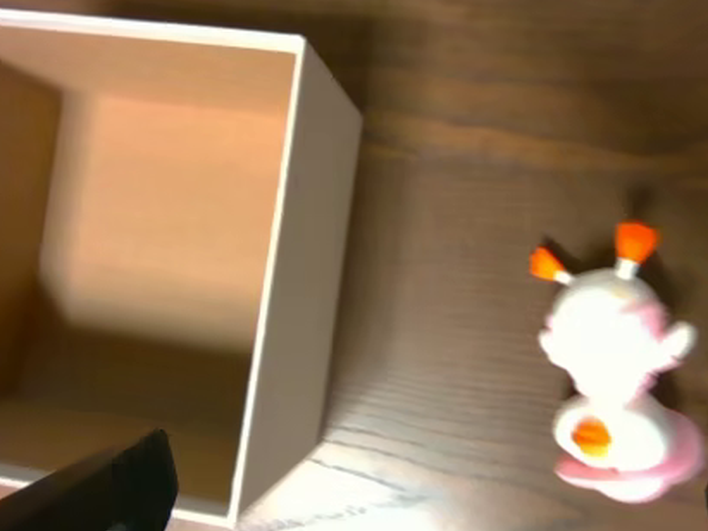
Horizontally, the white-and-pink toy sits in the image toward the right.
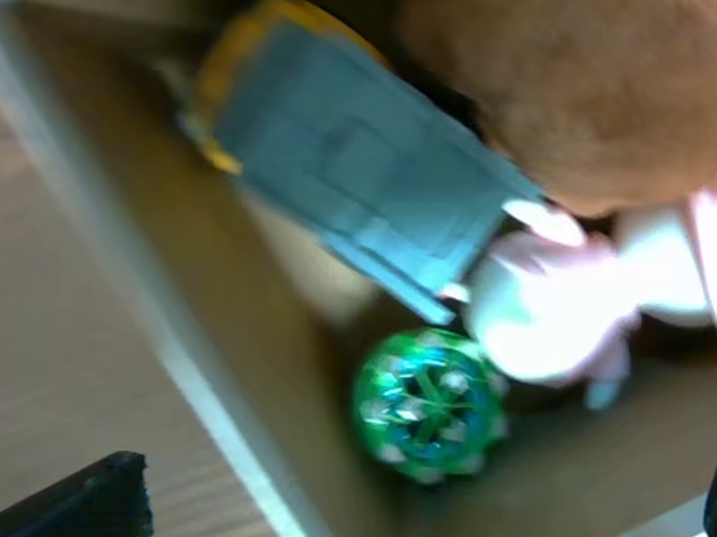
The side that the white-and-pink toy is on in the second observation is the right.
